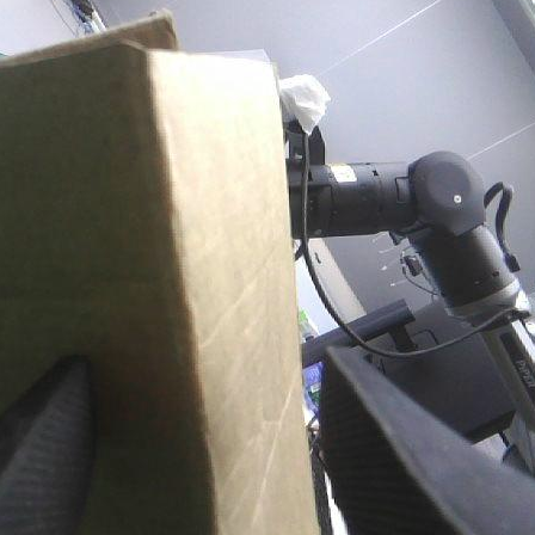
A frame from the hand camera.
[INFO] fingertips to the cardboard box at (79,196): 5 centimetres
